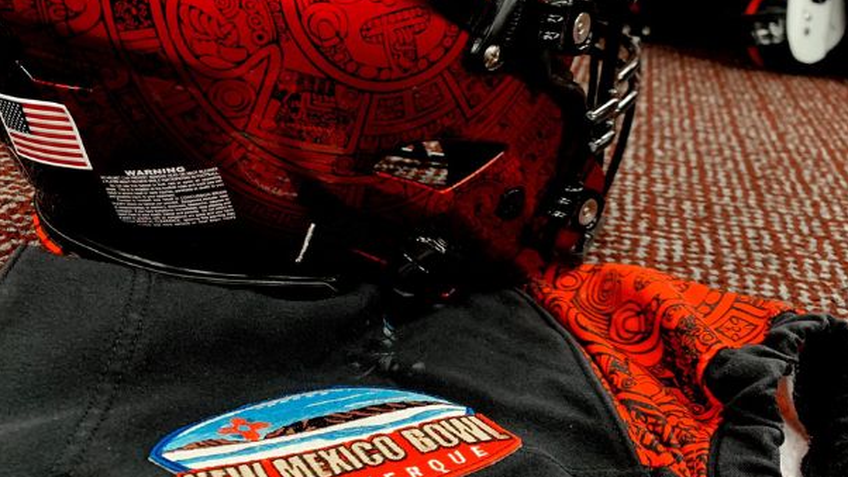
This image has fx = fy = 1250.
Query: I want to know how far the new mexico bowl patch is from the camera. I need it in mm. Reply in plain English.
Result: The z-distance from the camera to the new mexico bowl patch is 388 mm.
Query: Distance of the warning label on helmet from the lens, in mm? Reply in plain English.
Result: Along the camera's viewing axis, the warning label on helmet is 449 mm out.
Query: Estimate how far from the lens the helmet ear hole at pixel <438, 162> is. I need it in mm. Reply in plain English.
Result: The image puts the helmet ear hole at pixel <438, 162> at a depth of 509 mm.
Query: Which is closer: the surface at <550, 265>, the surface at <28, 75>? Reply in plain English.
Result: The nearer to the camera, of the surface at <550, 265> and the surface at <28, 75>, is the surface at <28, 75>.
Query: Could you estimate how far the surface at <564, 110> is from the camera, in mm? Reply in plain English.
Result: The distance between the camera and the surface at <564, 110> comes out to 482 mm.
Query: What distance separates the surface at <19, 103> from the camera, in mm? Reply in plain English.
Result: From the lens, the surface at <19, 103> is about 445 mm away.
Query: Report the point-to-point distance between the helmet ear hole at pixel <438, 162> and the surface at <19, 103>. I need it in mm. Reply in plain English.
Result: Straight-line distance, the helmet ear hole at pixel <438, 162> to the surface at <19, 103>: 167 mm.
